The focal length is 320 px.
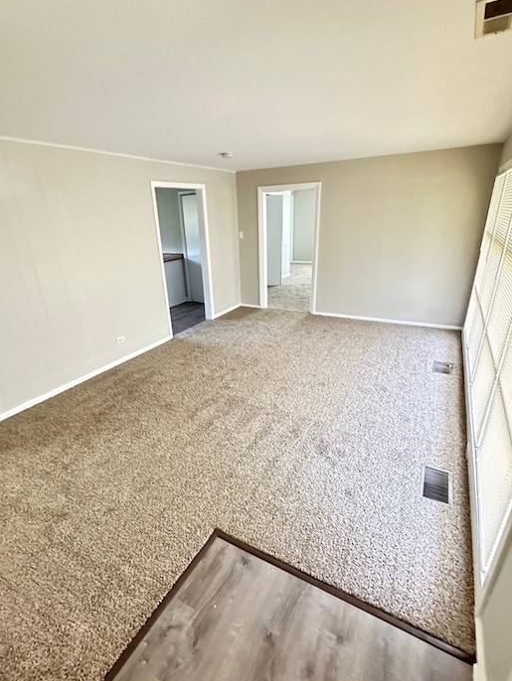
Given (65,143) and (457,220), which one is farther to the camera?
(457,220)

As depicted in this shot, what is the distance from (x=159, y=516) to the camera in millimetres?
1800

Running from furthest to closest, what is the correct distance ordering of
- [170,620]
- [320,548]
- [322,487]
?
1. [322,487]
2. [320,548]
3. [170,620]

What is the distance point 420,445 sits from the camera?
7.84ft

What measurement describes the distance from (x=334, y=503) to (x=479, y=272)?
3333 mm

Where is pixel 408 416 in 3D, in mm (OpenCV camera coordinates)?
(1255, 643, 2715)

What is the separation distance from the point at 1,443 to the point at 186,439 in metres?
1.49

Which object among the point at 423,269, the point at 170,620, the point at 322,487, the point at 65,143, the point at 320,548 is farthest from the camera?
the point at 423,269

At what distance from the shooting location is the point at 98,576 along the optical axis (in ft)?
4.86

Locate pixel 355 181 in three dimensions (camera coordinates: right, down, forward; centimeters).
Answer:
(135, -218, 459)

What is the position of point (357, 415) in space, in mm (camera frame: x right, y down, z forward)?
(845, 643, 2732)

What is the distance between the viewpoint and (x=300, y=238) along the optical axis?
33.4ft

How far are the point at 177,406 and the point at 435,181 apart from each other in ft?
13.6

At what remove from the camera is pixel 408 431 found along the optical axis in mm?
2535

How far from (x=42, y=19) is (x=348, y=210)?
4247mm

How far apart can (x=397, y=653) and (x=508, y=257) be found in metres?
2.42

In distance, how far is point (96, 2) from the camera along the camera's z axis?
3.36 feet

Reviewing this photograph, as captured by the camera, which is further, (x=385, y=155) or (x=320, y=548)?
(x=385, y=155)

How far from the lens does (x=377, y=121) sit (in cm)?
269

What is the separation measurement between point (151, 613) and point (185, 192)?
5.96 metres

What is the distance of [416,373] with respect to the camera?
342 centimetres

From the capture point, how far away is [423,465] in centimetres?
221

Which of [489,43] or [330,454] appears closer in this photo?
[489,43]
